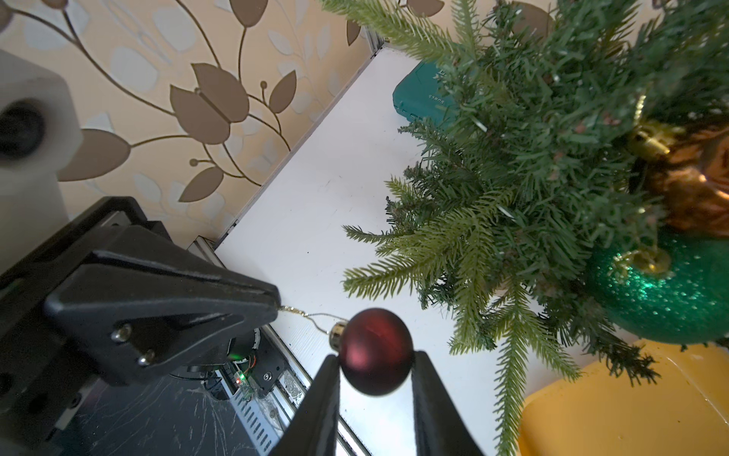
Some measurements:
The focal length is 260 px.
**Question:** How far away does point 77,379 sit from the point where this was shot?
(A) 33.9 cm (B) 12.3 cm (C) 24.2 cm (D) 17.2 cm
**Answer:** B

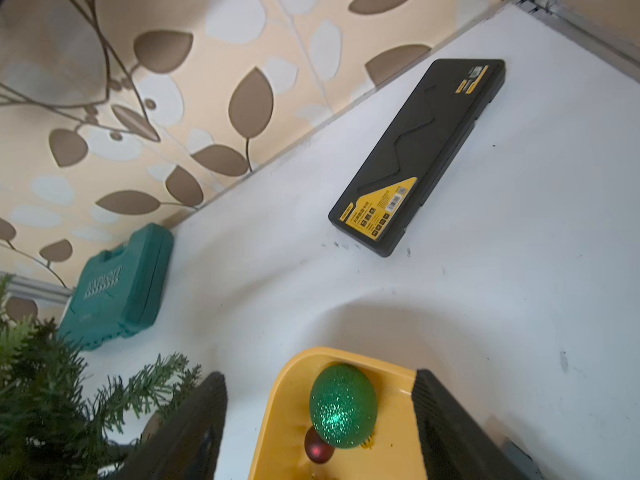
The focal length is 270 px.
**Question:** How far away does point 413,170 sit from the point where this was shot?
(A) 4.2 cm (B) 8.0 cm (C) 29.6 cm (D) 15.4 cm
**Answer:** C

